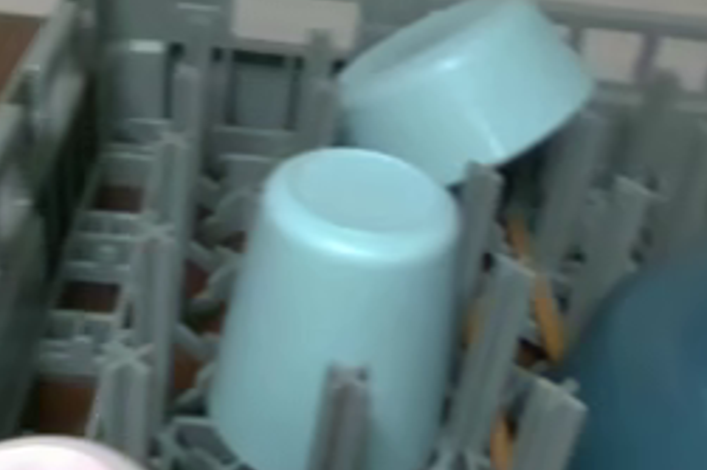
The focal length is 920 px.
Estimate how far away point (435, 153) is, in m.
0.357
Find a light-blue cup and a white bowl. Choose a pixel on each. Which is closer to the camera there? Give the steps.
Light-blue cup: at (345, 285), depth ≈ 24.1 cm
White bowl: at (468, 85), depth ≈ 35.3 cm
Depths: 24.1 < 35.3
Answer: light-blue cup
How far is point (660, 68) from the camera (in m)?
0.466
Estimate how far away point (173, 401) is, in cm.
31.4
